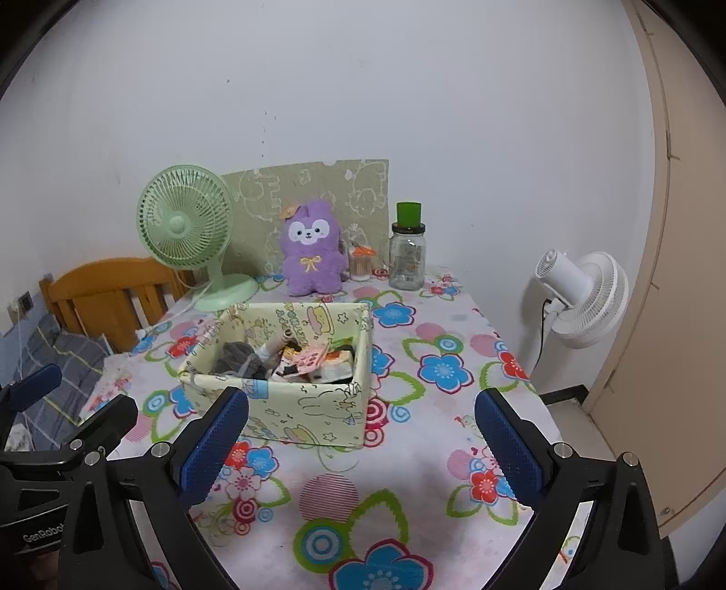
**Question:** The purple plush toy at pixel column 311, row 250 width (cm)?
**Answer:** 12.6 cm

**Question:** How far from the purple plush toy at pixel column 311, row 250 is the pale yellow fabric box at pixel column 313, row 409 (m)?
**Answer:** 0.404 m

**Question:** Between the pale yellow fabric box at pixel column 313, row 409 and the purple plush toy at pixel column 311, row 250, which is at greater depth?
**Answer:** the purple plush toy

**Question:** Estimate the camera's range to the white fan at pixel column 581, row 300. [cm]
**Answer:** 56.3 cm

